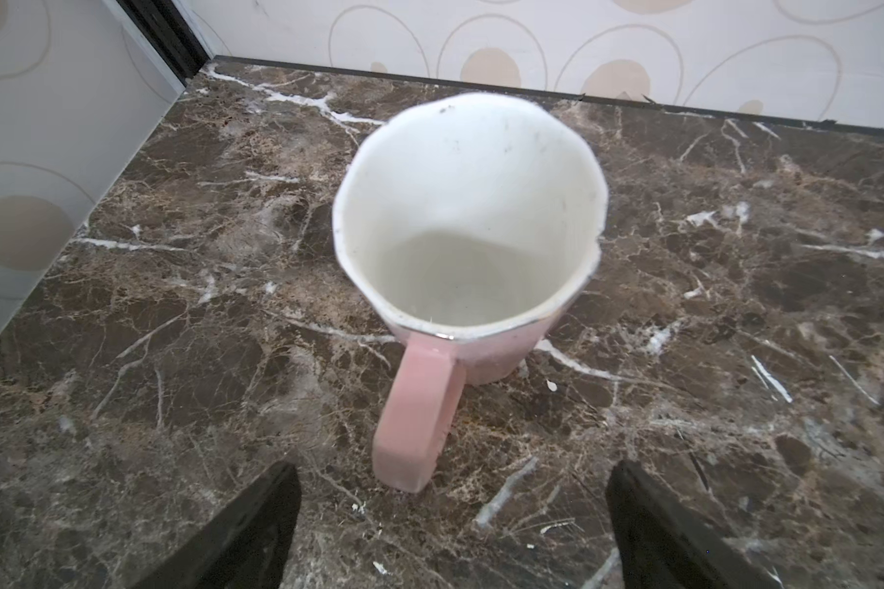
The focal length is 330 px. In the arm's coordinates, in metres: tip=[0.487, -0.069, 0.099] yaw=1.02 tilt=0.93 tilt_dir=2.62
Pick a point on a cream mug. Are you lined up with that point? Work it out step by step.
Cream mug: at (470, 213)
Going straight down, the gripper lands at: (455, 479)
Gap right in the image ≈ 0.010 m
Gap up in the image ≈ 0.095 m
Image right, in the arm's axes = (cos(yaw), sin(yaw)) = (cos(1.02), sin(1.02)) = (0.523, 0.852)
Image up, in the arm's axes = (-sin(yaw), cos(yaw)) = (-0.852, 0.523)
Move = gap right * image right + gap up * image up = 0.010 * (0.523, 0.852) + 0.095 * (-0.852, 0.523) = (-0.076, 0.058) m
New position = tip + move = (0.487, -0.069) + (-0.076, 0.058) = (0.411, -0.011) m
Distance to move = sqrt((-0.076)^2 + 0.058^2) = 0.096 m
Lined up (within 0.02 m)? 0.096 >= 0.02, so no
